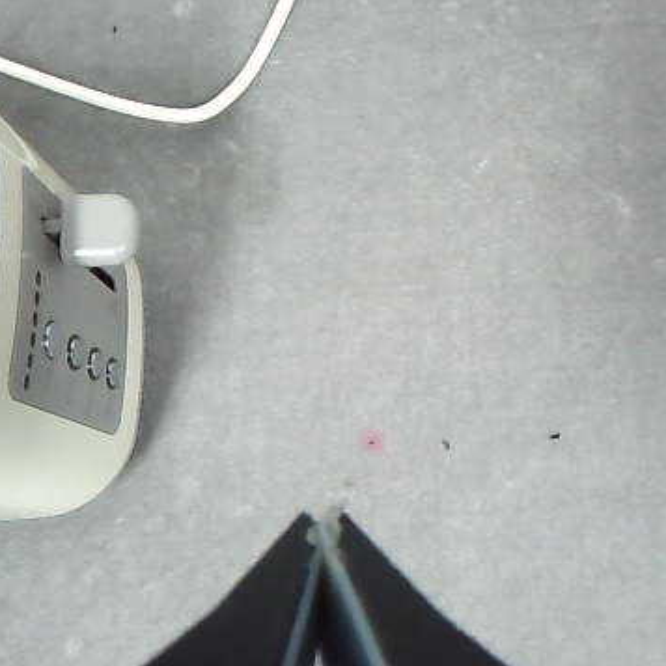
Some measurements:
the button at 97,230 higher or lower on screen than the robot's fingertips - higher
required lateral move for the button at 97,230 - left
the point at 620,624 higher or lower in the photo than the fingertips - lower
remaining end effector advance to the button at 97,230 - 0.187 m
